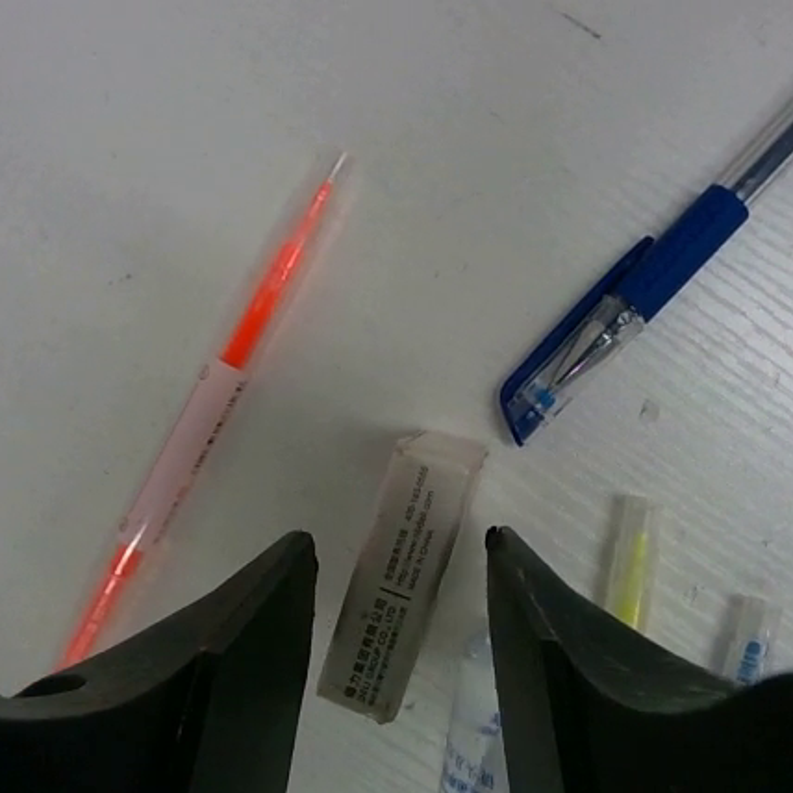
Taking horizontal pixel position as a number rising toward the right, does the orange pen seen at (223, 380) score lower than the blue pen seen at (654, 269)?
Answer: yes
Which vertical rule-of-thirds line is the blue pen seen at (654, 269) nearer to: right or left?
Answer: right
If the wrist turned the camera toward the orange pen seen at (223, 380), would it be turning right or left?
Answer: left
